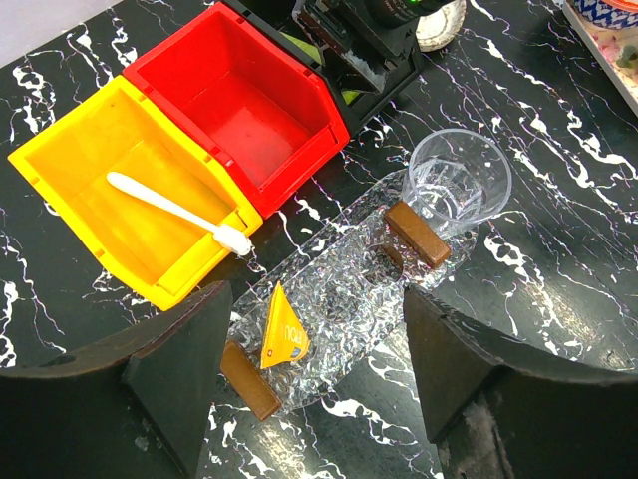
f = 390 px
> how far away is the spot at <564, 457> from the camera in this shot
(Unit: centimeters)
5.7cm
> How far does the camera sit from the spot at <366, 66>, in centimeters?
32.7cm
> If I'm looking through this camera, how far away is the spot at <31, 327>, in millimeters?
358mm
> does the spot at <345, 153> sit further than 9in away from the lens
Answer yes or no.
yes
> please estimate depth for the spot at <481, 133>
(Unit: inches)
16.9in
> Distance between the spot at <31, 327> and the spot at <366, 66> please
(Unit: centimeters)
38.5cm
